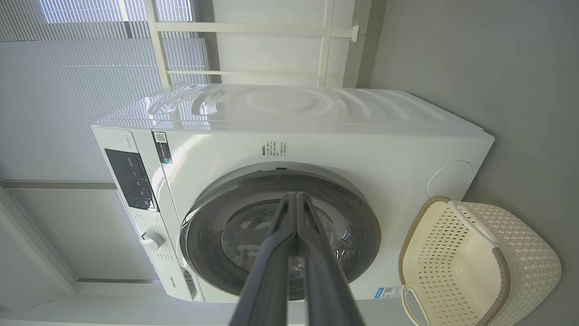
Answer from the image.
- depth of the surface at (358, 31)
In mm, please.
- 996 mm
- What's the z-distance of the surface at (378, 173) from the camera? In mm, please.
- 451 mm
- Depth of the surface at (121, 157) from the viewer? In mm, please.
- 417 mm
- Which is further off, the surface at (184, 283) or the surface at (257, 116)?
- The surface at (184, 283)
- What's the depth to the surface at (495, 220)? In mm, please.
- 360 mm
